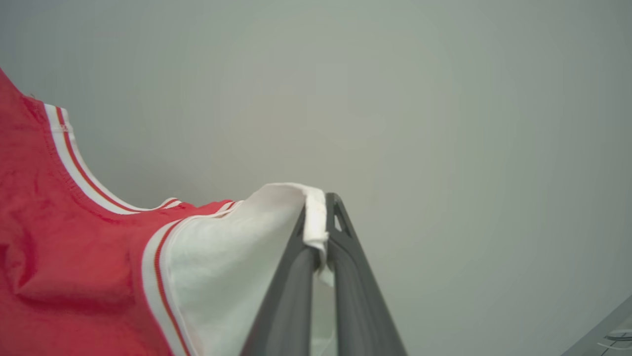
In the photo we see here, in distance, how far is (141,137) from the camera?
14.98 inches

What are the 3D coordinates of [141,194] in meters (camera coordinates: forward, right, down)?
(0.425, -0.309, 0.031)

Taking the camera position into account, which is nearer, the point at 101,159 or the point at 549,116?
the point at 549,116

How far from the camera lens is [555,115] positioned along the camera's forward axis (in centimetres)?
29.0

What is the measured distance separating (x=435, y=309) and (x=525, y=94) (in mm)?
343

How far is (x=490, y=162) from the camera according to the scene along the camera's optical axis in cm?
31.0

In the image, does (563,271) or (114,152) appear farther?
(114,152)

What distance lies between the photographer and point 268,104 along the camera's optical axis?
1.058 feet

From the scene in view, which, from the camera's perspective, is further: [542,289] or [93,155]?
[93,155]

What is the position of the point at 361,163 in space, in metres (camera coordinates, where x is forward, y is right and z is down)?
(0.323, 0.063, -0.018)

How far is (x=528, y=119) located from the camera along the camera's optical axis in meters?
0.295

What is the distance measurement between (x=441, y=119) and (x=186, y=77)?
34.9 cm

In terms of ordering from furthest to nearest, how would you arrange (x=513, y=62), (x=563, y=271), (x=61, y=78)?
1. (x=61, y=78)
2. (x=563, y=271)
3. (x=513, y=62)

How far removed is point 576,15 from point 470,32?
0.126 metres

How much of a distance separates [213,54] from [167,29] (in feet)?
0.258

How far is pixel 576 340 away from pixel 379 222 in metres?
0.374

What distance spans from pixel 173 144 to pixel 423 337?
524 mm

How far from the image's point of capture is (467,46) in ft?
0.955

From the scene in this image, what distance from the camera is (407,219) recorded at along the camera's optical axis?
1.106ft

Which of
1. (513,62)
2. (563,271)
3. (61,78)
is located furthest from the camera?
(61,78)

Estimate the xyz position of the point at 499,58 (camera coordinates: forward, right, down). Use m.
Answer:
(0.289, 0.229, -0.147)

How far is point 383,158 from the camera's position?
0.322m

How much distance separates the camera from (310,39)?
0.305 metres
